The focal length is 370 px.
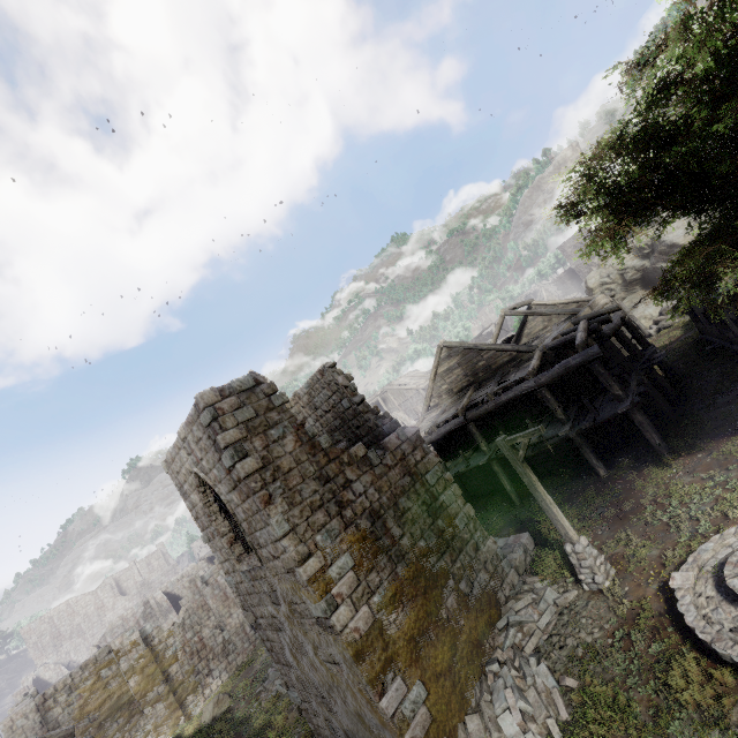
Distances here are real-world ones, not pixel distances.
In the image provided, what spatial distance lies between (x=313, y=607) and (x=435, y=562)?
3.81 meters

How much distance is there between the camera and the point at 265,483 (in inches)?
361

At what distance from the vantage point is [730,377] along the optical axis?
15.3 metres

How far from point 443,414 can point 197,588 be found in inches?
950

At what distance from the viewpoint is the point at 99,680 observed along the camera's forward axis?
799 inches

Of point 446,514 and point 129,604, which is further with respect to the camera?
point 129,604

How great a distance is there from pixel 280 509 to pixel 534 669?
7440 millimetres

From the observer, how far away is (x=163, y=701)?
21.1 m

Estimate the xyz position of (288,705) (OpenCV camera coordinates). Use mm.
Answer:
(-3411, 14305, 15703)

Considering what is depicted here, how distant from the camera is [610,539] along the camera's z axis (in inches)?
468

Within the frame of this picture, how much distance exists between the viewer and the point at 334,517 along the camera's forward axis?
974cm

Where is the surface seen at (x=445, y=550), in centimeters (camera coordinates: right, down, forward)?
(232, 549, 1116)

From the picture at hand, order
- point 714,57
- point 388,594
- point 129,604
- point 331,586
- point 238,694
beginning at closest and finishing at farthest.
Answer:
1. point 714,57
2. point 331,586
3. point 388,594
4. point 238,694
5. point 129,604

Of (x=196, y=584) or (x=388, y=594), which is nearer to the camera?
(x=388, y=594)

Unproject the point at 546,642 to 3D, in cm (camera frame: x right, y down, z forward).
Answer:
(477, 739, 995)

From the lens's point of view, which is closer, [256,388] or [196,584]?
[256,388]

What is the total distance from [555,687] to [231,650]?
934 inches

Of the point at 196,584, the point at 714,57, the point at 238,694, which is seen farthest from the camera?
the point at 196,584

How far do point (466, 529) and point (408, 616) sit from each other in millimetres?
3447

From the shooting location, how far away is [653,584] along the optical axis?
9383 millimetres

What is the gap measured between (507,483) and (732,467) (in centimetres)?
872

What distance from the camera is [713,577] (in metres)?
8.06

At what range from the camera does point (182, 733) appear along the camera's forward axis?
65.0 ft
